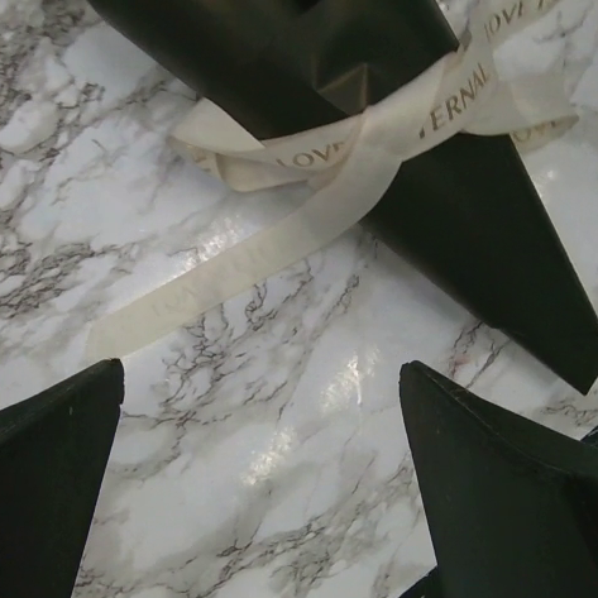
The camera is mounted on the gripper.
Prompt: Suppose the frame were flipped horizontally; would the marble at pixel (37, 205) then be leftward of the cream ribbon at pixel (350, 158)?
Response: No.

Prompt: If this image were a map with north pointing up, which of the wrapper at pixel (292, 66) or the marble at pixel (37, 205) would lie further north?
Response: The wrapper.

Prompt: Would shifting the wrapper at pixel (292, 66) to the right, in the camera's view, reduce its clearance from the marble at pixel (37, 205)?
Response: No.

